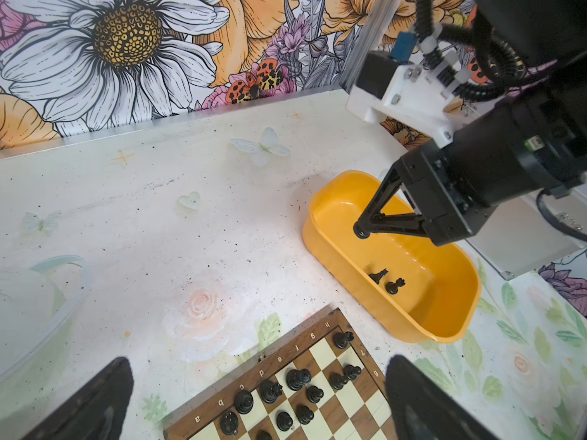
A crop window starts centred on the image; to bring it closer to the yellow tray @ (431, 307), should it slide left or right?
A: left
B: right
B
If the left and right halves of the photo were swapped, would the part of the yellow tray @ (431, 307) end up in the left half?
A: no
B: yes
B
